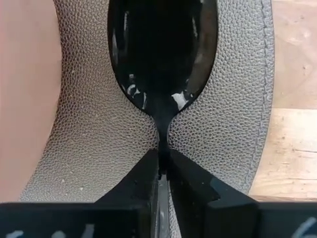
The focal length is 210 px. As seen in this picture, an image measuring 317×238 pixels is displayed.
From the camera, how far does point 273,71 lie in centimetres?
10.3

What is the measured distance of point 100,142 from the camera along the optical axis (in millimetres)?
111

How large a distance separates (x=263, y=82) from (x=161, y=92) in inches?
1.91

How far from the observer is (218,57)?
103mm

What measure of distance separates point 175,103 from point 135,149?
31 mm

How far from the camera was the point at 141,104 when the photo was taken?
104 millimetres

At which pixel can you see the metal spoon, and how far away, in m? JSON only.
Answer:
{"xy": [163, 54], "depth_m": 0.099}

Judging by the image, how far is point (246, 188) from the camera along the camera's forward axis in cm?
11.2

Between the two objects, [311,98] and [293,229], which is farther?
[311,98]

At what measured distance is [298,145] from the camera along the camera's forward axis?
0.362ft

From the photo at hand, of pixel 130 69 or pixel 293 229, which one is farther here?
pixel 130 69

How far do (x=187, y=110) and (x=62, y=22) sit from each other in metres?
0.073

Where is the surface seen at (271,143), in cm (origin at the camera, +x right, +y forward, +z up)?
(5.6, 11.1, -1.2)

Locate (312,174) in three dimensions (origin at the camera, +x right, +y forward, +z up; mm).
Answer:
(78, 113, -28)

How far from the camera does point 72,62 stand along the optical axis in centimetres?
10.3

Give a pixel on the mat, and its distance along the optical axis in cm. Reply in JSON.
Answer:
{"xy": [226, 132], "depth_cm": 10.9}

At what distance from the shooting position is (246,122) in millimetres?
108

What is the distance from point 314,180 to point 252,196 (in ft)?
0.102

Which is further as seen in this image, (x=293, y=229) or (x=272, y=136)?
(x=272, y=136)
